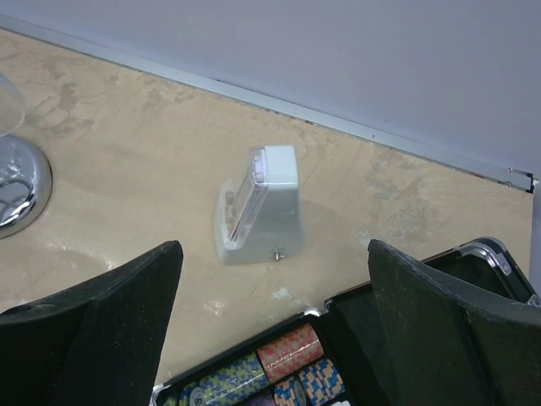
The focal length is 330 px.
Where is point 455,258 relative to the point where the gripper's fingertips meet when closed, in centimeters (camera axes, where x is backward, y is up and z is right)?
(-9.1, -1.9, 13.1)

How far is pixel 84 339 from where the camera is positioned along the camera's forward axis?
0.257 feet

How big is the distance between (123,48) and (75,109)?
12.4 centimetres

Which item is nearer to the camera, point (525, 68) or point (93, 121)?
point (525, 68)

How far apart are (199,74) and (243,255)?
30.2cm

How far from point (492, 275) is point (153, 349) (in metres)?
0.214

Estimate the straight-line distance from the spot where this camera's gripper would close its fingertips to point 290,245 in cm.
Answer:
23.6

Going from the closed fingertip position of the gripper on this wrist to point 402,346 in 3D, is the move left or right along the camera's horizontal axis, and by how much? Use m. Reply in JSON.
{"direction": "right", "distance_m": 0.042}

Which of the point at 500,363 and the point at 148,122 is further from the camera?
the point at 148,122

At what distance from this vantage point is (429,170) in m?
0.493

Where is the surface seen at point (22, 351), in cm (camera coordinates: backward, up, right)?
(-6.0, -2.6, -4.7)

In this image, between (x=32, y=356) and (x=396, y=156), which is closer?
(x=32, y=356)

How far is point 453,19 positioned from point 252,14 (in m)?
0.224

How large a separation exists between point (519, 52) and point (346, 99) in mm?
212

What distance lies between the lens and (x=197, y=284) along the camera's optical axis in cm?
41.9

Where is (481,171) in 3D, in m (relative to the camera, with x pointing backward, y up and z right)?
(-0.515, 0.058, 0.319)

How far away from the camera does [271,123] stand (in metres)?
0.495

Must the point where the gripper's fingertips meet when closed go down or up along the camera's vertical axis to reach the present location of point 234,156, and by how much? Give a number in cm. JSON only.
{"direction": "up", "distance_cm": 9.1}

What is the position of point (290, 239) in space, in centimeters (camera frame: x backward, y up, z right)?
(-36.3, -3.4, 1.4)

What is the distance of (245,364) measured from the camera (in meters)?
0.357

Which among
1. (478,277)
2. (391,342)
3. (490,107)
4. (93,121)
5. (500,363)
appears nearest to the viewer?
(500,363)

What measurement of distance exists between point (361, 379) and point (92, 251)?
0.360 meters

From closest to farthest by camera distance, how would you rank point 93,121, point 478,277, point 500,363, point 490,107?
point 500,363 < point 478,277 < point 490,107 < point 93,121

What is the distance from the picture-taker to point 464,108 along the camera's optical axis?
43.9cm

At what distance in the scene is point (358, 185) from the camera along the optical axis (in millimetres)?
477

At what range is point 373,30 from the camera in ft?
1.226

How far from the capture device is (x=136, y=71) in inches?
19.86
